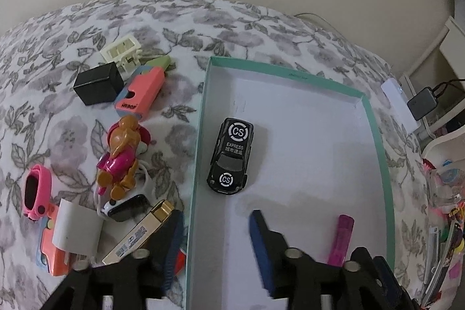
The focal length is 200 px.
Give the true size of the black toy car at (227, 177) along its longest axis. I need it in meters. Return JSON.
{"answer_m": 0.068}

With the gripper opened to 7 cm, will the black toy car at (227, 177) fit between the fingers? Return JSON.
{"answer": true}

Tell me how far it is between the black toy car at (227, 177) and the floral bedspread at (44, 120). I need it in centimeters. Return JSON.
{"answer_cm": 25.3}

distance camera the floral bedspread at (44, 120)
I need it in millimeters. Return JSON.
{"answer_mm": 198}

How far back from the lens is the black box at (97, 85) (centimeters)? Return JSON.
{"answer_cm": 18.3}

